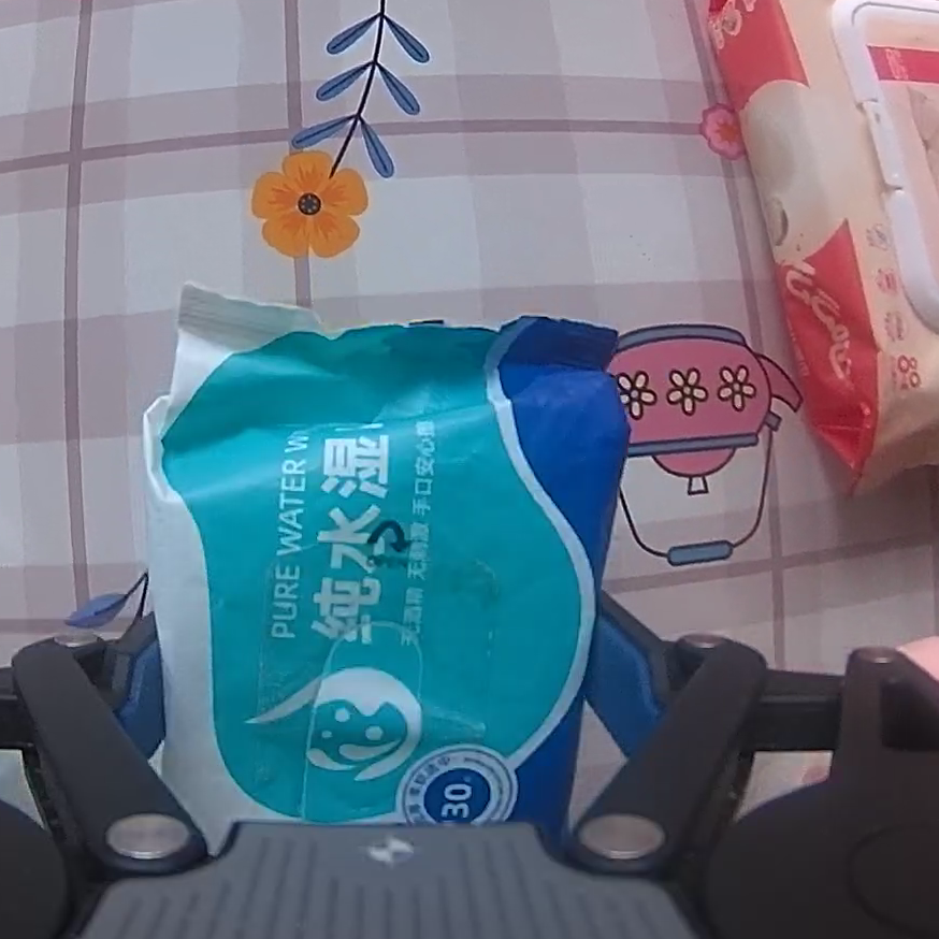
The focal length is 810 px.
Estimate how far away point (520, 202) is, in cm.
23.9
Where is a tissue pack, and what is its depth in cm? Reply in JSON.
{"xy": [381, 515], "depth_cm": 11.6}
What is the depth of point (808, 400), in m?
0.23
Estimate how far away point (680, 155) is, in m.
0.24
